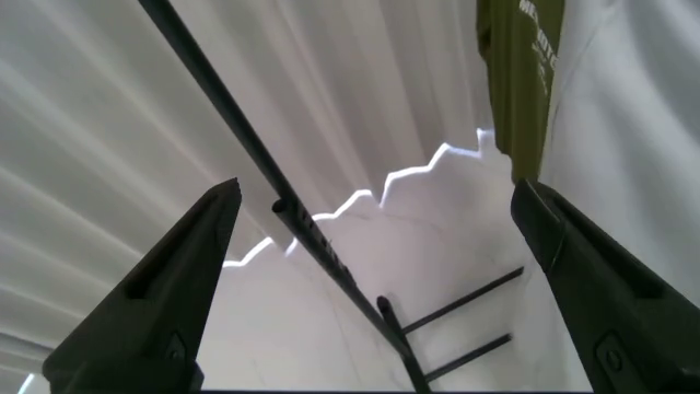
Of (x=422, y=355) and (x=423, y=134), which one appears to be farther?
(x=423, y=134)

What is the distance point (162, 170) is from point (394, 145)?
77.3 cm

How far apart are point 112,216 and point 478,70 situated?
1256 mm

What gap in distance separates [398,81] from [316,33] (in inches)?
12.18

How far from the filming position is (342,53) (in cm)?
101.9

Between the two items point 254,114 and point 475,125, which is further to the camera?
point 475,125

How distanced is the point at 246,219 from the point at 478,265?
0.813 metres

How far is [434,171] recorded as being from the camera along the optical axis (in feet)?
4.654

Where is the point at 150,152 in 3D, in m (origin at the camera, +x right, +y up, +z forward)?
(-0.570, 0.135, 1.012)

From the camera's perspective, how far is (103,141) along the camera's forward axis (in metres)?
0.941

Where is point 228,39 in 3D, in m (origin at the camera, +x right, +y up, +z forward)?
(-0.308, 0.409, 0.900)

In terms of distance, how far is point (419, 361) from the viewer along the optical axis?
39.64 inches

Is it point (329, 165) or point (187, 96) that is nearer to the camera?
point (187, 96)

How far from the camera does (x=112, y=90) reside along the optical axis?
868 millimetres

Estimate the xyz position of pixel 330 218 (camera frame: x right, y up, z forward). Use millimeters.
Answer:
(-70, -78, 1446)

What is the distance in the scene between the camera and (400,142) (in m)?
1.299

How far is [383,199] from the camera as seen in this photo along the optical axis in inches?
55.52

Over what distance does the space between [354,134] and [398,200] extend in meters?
0.340

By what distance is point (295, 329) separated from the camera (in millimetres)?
1190

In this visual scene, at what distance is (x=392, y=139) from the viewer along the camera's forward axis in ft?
4.180

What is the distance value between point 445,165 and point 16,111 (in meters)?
1.312
